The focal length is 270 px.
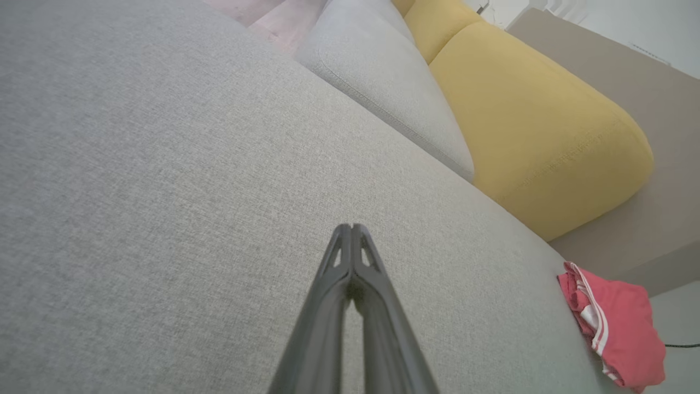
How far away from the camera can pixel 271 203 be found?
0.20m

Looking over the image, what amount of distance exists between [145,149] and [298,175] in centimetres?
10.9

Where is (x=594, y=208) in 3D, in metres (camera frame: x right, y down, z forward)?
(0.676, -0.001, 0.713)

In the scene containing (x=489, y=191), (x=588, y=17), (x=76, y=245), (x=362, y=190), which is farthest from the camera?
(x=588, y=17)

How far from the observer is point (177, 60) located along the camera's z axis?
9.42 inches

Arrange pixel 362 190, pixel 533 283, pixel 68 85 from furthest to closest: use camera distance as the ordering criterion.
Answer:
pixel 533 283 → pixel 362 190 → pixel 68 85

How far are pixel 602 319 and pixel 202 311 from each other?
1.747ft

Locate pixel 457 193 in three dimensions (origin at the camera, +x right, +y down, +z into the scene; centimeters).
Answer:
(16.9, -2.3, 41.8)

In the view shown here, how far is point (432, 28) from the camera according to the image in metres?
1.66

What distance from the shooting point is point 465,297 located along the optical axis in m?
0.27

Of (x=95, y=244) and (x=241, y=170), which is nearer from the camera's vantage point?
(x=95, y=244)

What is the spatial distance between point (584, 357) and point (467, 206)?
268 mm

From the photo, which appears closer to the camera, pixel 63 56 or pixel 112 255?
pixel 112 255

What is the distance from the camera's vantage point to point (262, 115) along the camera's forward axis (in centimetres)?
25.7

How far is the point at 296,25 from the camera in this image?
1589mm

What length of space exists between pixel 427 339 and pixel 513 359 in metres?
0.12

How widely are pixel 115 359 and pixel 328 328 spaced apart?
12.1 centimetres

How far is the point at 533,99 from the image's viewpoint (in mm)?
765

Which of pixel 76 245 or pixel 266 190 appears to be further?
pixel 266 190

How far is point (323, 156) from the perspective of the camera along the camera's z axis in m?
0.27

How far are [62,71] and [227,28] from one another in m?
0.22

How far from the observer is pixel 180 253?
15.1 cm

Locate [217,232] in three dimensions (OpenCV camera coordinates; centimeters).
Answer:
(-8.4, 1.5, 16.9)
